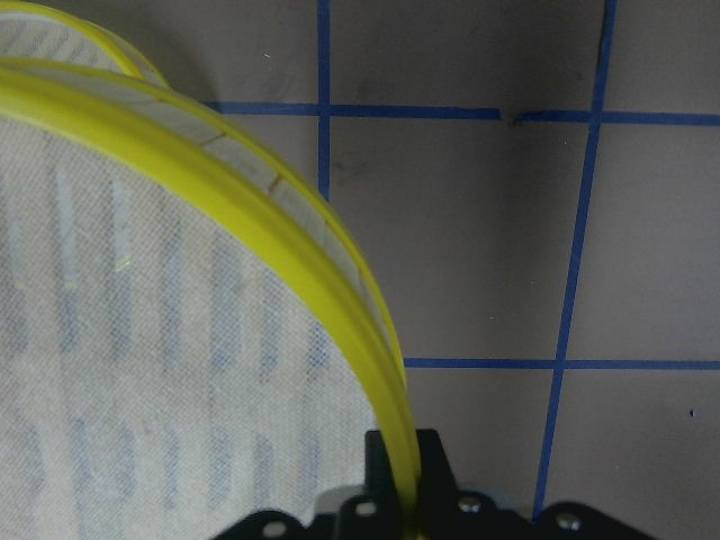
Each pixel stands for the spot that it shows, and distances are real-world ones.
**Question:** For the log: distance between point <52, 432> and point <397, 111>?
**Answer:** approx. 36.8 centimetres

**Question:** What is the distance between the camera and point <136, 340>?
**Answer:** approx. 14.2 centimetres

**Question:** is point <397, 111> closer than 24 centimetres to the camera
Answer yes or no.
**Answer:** no

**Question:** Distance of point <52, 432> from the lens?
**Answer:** approx. 15.2 centimetres

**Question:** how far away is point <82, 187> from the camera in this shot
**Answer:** approx. 12.4 centimetres

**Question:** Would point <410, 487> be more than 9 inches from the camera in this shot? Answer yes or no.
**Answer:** no

